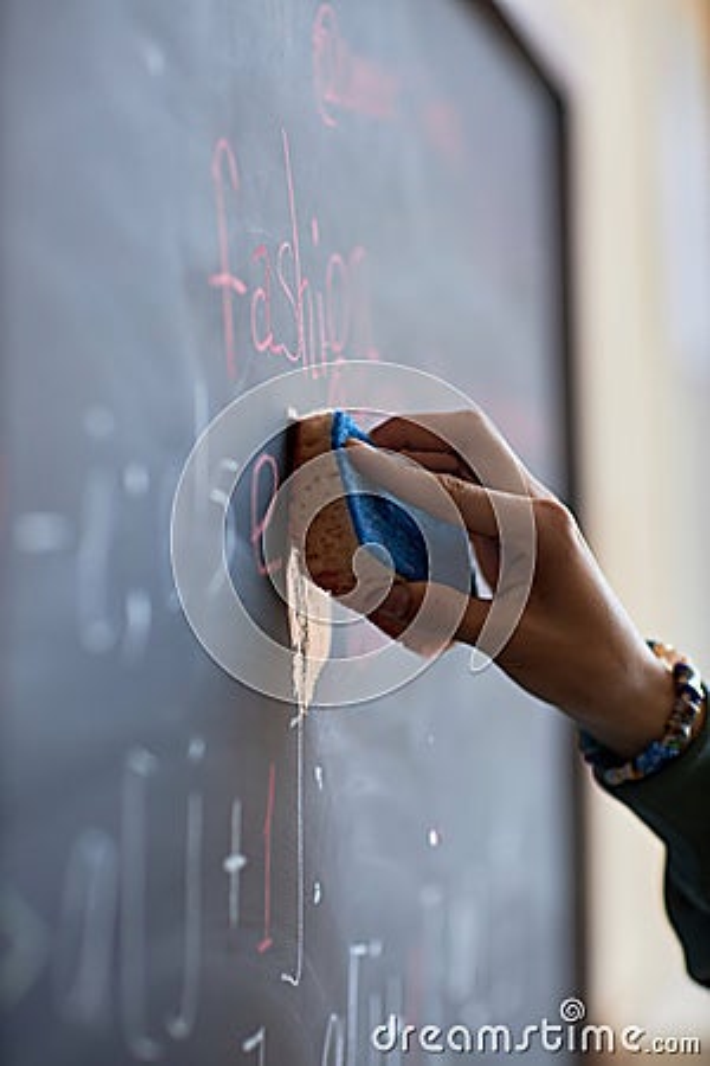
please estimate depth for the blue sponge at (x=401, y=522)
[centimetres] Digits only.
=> 88.4
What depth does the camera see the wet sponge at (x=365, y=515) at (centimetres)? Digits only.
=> 87.0
